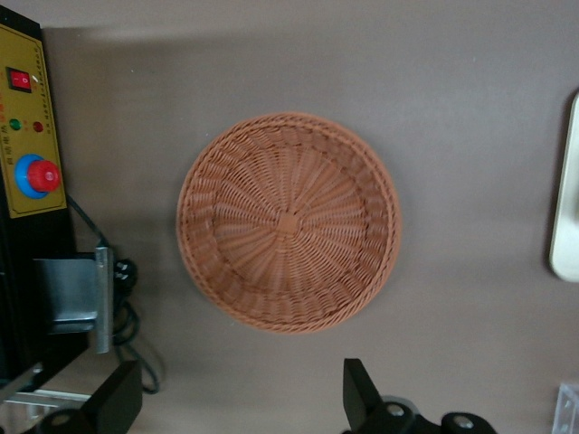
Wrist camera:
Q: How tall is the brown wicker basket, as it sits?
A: 6 cm
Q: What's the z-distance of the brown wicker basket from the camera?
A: 50 cm
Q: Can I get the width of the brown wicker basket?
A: 29 cm
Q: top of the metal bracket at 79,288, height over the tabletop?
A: 8 cm
